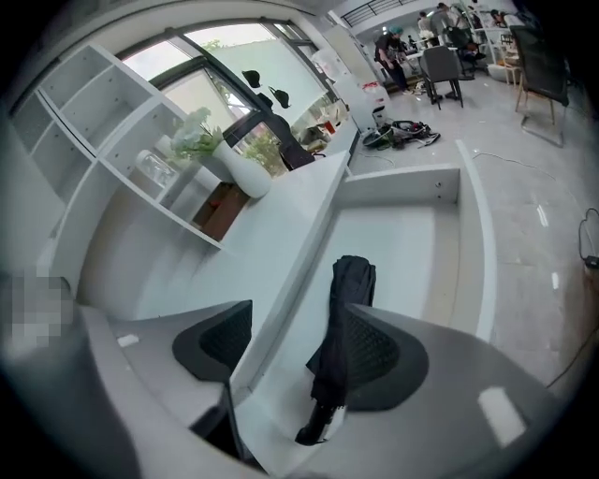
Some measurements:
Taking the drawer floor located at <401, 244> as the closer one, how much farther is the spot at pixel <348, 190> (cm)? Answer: 8.3
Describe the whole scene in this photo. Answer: A gripper with dark textured pads reaches over an open white drawer holding a folded black umbrella. Beside it is a white surface with a vase of pale flowers and some open shelving near a window. In the background, people and chairs can be seen in a bright room with a shiny tiled floor.
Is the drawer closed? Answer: No, it's open.
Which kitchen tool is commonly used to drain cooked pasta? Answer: A colander
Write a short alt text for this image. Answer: Wide-angle view of a gripper above an open white drawer with a black item inside.
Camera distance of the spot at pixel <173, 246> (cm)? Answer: 56.1
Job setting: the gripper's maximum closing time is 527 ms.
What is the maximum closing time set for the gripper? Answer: 527 ms
